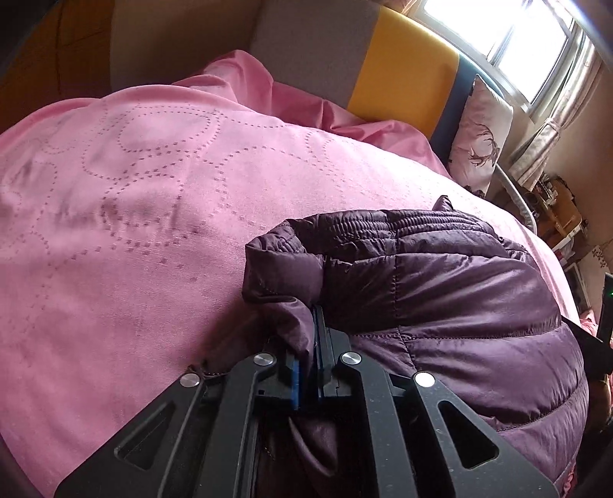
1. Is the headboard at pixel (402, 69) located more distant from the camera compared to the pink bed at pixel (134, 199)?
yes
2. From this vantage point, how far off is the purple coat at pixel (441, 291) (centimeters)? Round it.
~12 cm
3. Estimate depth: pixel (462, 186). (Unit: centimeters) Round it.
~81 cm
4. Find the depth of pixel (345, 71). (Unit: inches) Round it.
~24 in
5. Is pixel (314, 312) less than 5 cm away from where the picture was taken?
no
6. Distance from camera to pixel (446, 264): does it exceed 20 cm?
no
